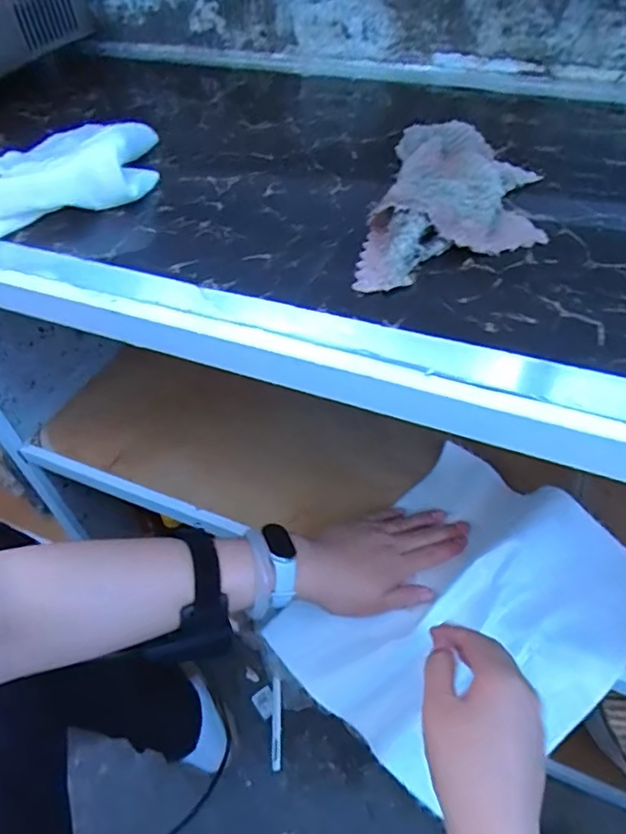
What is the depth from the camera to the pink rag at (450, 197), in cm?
34.5
